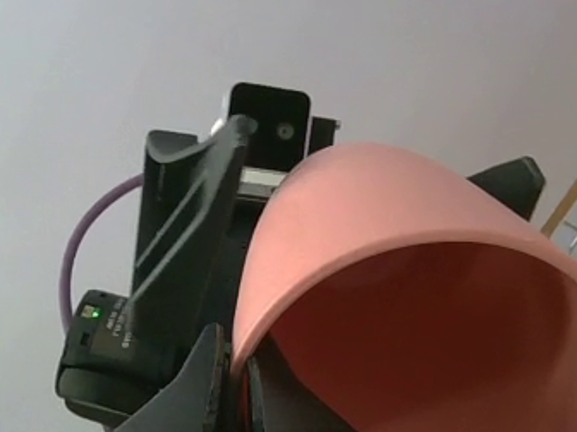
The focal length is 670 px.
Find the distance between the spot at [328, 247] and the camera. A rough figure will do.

About 12 centimeters

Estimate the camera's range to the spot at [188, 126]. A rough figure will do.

About 71 centimeters

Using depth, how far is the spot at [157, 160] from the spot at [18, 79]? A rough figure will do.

About 50 centimeters

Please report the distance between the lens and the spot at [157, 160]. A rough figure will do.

About 25 centimeters

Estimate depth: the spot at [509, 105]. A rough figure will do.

About 74 centimeters

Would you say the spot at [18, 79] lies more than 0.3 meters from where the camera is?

Yep

